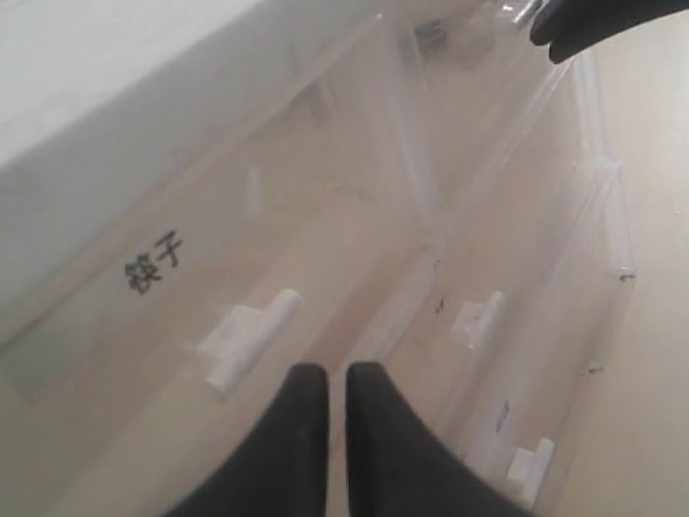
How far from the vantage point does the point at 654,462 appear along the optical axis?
0.965 feet

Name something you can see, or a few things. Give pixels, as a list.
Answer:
- tab handle (249, 338)
- bold black label (153, 262)

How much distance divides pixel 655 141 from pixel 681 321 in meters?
0.187

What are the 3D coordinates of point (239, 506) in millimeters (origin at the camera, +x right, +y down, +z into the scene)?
(-11, 25, 72)

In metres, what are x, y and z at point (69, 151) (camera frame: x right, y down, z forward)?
(-0.044, -0.017, 0.113)

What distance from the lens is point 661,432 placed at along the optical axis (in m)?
0.304

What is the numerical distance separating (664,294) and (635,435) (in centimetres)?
9.5

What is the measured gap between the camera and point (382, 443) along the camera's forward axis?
8.6cm

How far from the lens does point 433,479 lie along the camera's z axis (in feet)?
0.252

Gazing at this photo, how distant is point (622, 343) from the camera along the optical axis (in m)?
0.352

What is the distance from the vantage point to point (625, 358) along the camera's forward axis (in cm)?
34.4

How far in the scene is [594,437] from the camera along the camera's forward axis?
12.34 inches

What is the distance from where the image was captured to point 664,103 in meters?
0.533

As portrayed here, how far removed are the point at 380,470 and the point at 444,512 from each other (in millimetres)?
12

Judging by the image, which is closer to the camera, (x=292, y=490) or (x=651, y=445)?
(x=292, y=490)

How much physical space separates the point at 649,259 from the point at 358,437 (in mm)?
350
